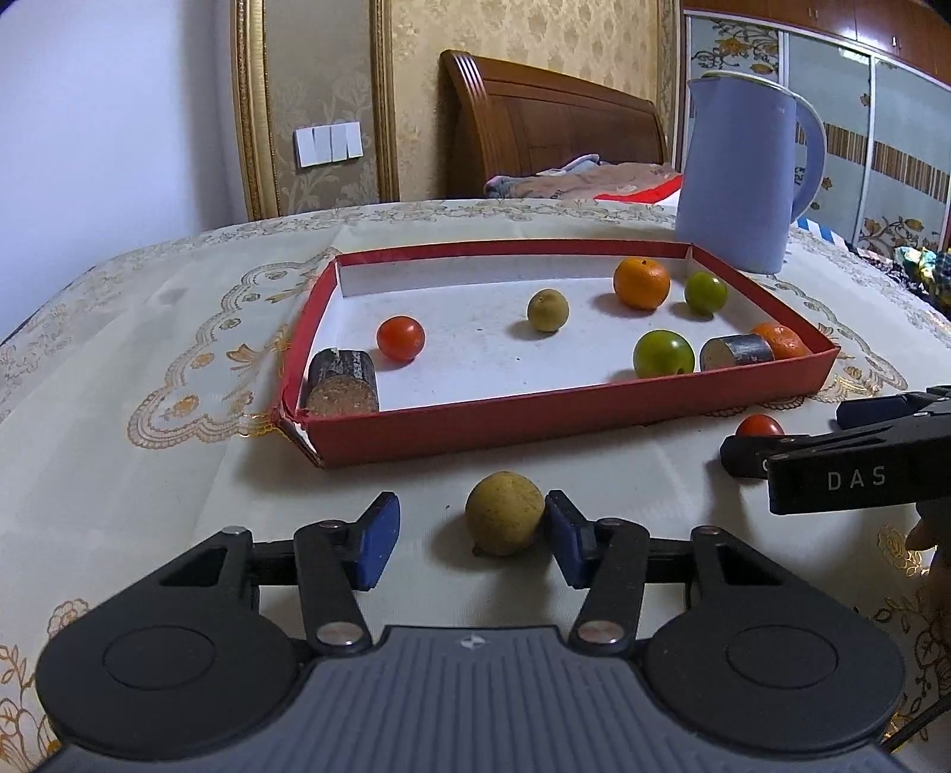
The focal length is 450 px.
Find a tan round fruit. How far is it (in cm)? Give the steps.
Pixel: (503, 505)
Opposite edges: (485, 552), (518, 474)
Apparent size = sqrt((518 - 485)^2 + (552 - 474)^2) = 85 px
Actual size ≈ 2.8 cm
Depth = focal length * actual size / apparent size = 450 * 2.8 / 85 = 14.8 cm
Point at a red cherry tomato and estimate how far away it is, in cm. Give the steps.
Pixel: (401, 336)
Opposite edges: (376, 338), (424, 338)
Apparent size = 424 - 376 = 48 px
Actual size ≈ 2.7 cm
Depth = focal length * actual size / apparent size = 450 * 2.7 / 48 = 25.3 cm
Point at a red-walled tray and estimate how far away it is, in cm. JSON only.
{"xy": [421, 430], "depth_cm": 17.7}
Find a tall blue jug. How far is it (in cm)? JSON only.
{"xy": [737, 207], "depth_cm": 39.8}
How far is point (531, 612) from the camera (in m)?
0.13
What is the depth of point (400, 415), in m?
0.17
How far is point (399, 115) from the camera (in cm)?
99.9
